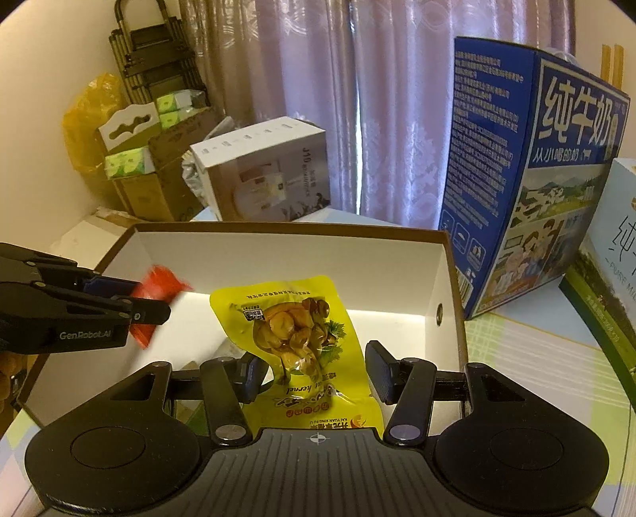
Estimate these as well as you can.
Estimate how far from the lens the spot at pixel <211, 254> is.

Approx. 30.6 centimetres

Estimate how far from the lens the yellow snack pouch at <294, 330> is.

Approx. 13.1 centimetres

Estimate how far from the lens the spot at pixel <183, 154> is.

Approx. 96.0 centimetres

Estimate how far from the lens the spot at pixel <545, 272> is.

Approx. 29.5 centimetres

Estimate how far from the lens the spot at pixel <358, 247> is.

Approx. 26.0 centimetres

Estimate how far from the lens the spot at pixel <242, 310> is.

Approx. 12.8 centimetres

